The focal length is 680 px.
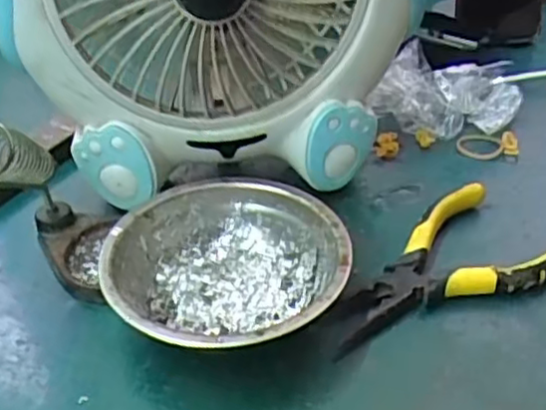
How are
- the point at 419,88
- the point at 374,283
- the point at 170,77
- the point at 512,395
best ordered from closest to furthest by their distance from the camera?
the point at 512,395
the point at 374,283
the point at 170,77
the point at 419,88

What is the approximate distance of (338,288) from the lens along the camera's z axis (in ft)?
1.088

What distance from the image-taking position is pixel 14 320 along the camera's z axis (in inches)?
14.66

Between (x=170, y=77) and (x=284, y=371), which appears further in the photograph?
(x=170, y=77)

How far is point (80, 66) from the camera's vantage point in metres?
0.394

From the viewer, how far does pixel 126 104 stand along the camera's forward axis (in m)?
0.405

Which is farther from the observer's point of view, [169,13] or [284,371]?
[169,13]

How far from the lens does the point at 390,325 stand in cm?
35.9

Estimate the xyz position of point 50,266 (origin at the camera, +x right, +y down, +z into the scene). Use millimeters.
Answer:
(-130, 36, 397)

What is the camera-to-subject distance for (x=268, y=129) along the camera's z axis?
0.423 metres

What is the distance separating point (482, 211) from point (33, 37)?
0.285 meters

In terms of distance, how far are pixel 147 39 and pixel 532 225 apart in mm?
255

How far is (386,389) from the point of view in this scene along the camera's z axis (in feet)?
1.092

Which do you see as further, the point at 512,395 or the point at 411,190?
the point at 411,190

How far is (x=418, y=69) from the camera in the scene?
50.6 cm

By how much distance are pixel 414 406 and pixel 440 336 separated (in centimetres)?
4.5

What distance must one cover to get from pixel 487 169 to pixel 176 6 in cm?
22.9

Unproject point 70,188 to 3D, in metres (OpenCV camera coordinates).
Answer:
(-0.132, -0.011, 0.446)

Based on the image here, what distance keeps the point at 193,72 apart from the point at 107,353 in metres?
0.170

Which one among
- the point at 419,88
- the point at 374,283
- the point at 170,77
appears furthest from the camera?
the point at 419,88

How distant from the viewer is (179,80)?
16.18 inches

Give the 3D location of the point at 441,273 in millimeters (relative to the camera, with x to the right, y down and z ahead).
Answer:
(91, 37, 370)

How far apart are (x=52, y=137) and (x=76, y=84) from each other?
0.101 m
